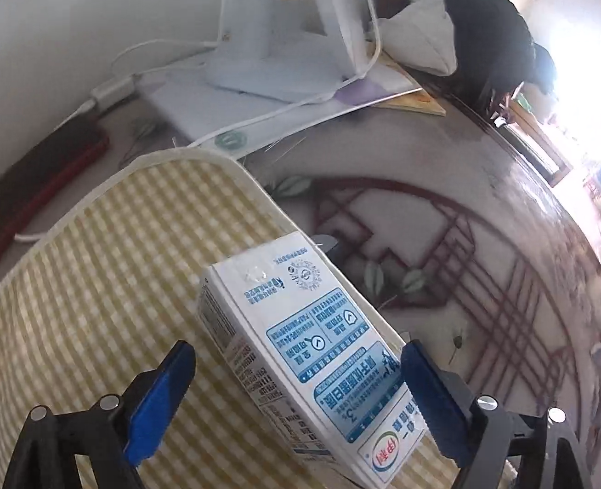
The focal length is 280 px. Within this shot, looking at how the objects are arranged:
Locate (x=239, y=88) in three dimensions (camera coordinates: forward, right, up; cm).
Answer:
(23.7, -5.7, 14.9)

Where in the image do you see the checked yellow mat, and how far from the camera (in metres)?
[91,282], 0.131 metres

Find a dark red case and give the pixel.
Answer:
(31, 194)

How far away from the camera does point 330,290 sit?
119mm

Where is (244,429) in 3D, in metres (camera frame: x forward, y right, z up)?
(0.113, -0.027, -0.088)

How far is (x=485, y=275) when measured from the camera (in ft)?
0.63

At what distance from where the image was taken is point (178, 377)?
0.295ft

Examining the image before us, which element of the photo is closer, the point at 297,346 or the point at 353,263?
the point at 297,346

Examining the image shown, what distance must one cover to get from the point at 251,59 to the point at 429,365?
11.33 inches

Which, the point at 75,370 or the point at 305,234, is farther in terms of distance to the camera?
the point at 305,234

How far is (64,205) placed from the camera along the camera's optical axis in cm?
15.3

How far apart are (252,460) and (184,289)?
96 mm

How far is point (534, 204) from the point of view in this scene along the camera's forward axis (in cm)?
27.5

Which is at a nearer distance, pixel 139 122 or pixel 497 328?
pixel 497 328

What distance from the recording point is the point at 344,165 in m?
0.22

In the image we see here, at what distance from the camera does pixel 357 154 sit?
0.23 m

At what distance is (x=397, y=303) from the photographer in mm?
165

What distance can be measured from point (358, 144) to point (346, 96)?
0.07 meters

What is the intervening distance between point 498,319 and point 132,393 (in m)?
0.23
